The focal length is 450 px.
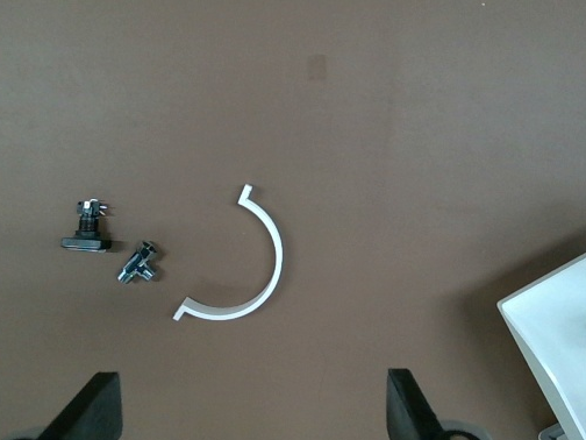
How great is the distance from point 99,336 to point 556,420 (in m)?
0.624

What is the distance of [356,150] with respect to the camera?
0.559 m

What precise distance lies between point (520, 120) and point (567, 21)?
128 mm

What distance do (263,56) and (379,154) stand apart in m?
0.186

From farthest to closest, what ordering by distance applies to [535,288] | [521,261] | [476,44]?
1. [521,261]
2. [476,44]
3. [535,288]

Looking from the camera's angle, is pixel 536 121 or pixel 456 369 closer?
pixel 536 121

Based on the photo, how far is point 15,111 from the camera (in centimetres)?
54.6

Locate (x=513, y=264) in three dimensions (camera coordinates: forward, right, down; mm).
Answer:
(585, 284, 57)

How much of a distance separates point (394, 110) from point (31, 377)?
588mm

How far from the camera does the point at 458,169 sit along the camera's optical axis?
564mm

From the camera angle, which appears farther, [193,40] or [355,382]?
[355,382]

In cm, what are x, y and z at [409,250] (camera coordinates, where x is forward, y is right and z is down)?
(57.8, 14.9, 3.9)

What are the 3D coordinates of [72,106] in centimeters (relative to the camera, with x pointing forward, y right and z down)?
(54.6, -27.2, -14.0)

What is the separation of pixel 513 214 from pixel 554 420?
0.958ft

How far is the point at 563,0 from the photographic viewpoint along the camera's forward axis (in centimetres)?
53.5

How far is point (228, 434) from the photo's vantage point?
61.1cm

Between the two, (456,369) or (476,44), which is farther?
(456,369)

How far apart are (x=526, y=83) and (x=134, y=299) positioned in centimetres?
56.2

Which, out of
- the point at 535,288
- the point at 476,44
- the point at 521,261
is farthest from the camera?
the point at 521,261

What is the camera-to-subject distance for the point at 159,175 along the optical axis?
560 mm

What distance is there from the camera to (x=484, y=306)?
59.2 cm

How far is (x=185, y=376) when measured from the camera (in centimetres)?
59.8

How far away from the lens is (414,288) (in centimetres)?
58.6
